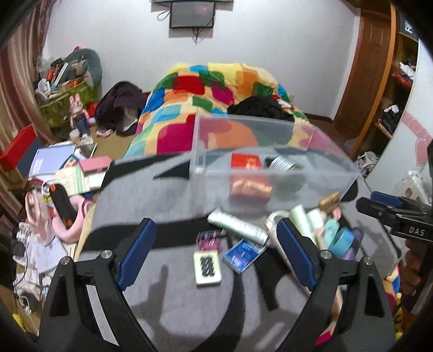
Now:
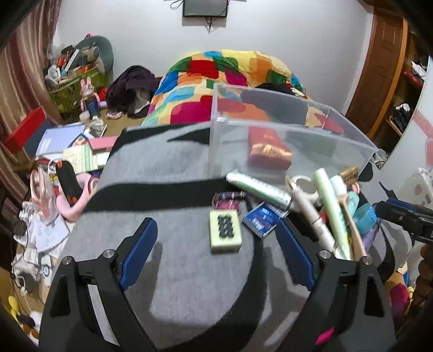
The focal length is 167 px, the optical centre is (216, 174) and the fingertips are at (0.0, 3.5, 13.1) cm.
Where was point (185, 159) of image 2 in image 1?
[171, 196]
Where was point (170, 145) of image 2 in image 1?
[156, 182]
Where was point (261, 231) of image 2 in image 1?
[239, 267]
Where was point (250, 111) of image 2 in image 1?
[235, 132]
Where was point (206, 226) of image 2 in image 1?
[191, 265]
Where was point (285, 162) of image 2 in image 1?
[264, 198]
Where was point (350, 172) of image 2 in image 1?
[331, 200]
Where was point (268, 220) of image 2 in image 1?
[246, 257]
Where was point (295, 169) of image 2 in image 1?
[275, 201]
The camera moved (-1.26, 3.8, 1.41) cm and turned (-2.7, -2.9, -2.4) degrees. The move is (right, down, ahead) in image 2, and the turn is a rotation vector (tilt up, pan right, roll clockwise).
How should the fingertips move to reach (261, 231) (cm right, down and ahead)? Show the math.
Match in image 1: (239, 267)
Lens distortion: too large to triangulate
Estimated depth ≈ 13.7 cm
Right of the camera ≈ 3.9 cm
Down from the camera ≈ 5.0 cm
From the fingertips = (right, down, depth) − fingertips = (3.9, 5.0, 13.7) − (0.0, 3.5, 13.1) = (3.9, 1.5, 0.6) cm
Would closing now pinch that exact spot? maybe
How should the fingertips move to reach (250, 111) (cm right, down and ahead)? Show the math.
Match in image 1: (235, 132)
Lens distortion: too large to triangulate
Estimated depth ≈ 29.5 cm
Right of the camera ≈ 6.3 cm
Down from the camera ≈ -11.9 cm
From the fingertips = (right, down, depth) − fingertips = (6.3, -11.9, 29.5) − (0.0, 3.5, 13.1) = (6.3, -15.4, 16.4) cm
Would closing now pinch that exact spot? no
